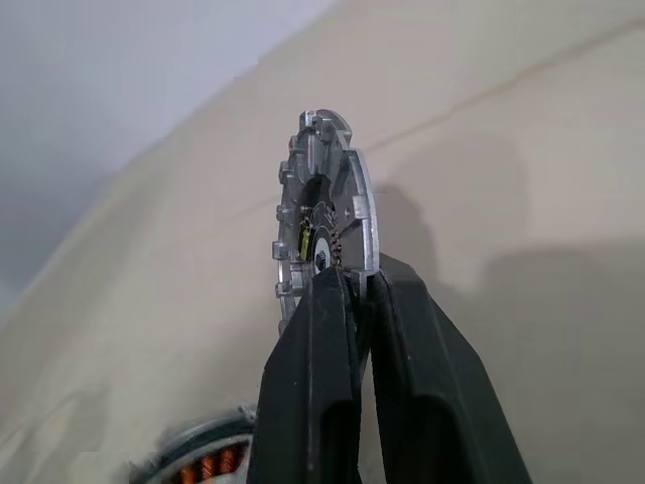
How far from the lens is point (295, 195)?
6.23 inches

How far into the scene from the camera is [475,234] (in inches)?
5.60

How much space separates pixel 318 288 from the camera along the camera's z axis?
0.077 metres

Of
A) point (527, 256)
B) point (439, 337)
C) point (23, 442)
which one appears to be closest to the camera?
point (439, 337)

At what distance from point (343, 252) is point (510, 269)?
6.1cm

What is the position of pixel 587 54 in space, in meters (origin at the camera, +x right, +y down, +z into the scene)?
(0.108, -0.075, 0.157)

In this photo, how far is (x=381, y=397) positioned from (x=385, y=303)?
17 millimetres

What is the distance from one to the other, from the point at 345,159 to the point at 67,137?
0.965 m

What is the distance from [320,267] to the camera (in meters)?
0.143

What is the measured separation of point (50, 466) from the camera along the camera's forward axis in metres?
0.272

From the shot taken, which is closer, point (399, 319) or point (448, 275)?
point (399, 319)

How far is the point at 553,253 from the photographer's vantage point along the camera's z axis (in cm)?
11.9

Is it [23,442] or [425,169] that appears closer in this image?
[425,169]

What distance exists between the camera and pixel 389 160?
8.08 inches

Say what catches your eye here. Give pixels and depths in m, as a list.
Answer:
- lid (323, 207): 0.137 m

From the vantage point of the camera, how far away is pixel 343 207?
98mm

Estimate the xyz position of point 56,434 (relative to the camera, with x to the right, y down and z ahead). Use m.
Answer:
(-0.195, 0.145, 0.295)

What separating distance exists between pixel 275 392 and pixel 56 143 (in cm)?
101.9
